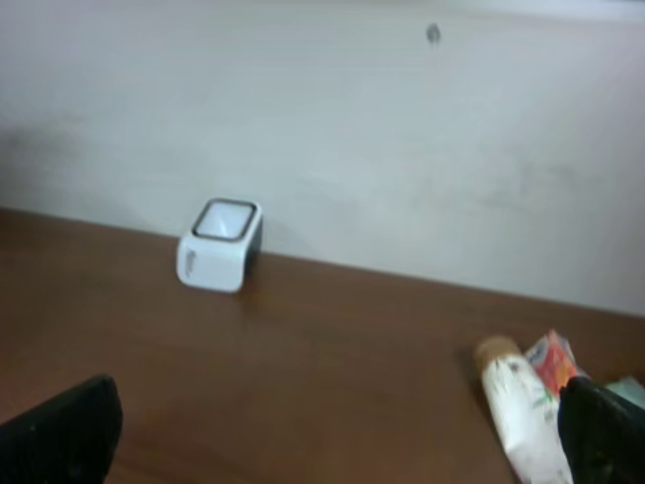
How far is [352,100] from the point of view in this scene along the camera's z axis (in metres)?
0.589

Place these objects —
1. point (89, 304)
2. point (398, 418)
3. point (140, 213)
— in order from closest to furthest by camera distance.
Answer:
point (398, 418)
point (89, 304)
point (140, 213)

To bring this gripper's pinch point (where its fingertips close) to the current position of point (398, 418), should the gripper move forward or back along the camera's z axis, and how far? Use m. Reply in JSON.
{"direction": "forward", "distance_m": 0.308}

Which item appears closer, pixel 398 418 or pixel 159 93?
pixel 398 418

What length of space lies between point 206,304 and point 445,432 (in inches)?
12.55

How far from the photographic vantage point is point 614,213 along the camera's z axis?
0.573m

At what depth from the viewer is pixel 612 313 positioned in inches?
24.40

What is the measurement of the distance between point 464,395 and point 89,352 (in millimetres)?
386

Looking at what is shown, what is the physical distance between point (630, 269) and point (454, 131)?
319 mm

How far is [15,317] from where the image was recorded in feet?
1.628

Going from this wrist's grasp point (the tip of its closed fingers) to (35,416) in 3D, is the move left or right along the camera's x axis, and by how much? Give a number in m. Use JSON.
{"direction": "left", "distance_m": 0.051}

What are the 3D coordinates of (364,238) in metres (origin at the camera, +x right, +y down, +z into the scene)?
(0.065, -0.005, 0.663)

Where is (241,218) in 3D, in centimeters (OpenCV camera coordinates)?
(-11.3, -3.3, 61.3)

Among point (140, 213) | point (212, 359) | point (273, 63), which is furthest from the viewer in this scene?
point (140, 213)

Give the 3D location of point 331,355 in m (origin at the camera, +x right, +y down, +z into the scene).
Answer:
(0.010, 0.125, 0.481)

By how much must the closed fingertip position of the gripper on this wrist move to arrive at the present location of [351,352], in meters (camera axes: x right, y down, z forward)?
(0.030, 0.090, 0.394)

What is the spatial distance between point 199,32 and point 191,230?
27.2cm

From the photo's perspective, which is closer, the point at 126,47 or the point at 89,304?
the point at 89,304

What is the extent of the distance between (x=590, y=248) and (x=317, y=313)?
1.289 ft

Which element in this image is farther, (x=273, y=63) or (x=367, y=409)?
(x=273, y=63)

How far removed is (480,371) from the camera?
1.436 ft

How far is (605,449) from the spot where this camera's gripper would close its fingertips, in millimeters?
52

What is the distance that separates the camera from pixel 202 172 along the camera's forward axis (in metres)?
0.679

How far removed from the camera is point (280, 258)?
0.691m

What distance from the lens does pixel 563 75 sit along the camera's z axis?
0.524 metres

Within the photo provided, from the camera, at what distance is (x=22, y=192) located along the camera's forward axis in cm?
76.8

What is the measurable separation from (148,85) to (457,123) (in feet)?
1.462
